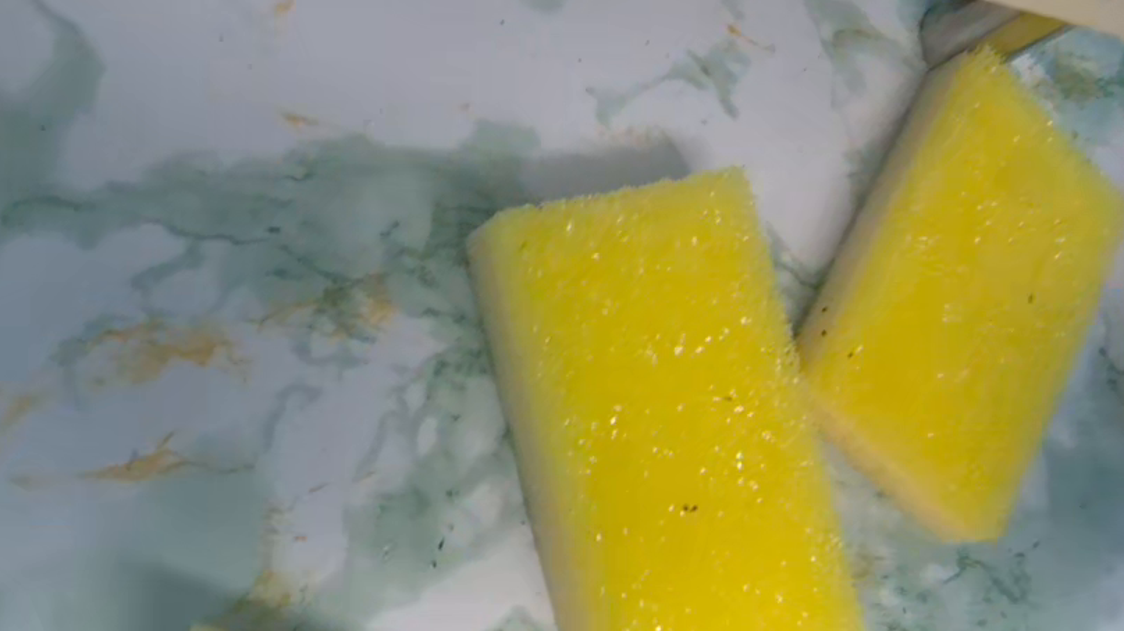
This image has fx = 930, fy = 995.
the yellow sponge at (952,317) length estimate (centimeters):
11.5
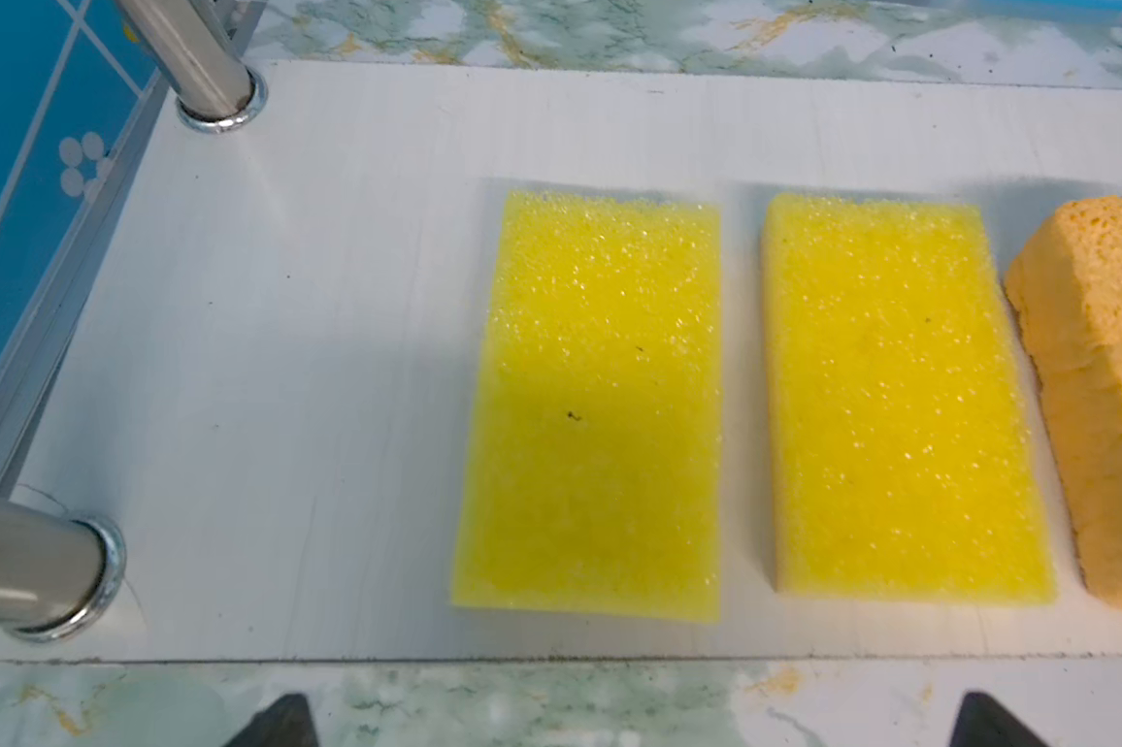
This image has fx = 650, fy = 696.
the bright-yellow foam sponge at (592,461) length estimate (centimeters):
11.3
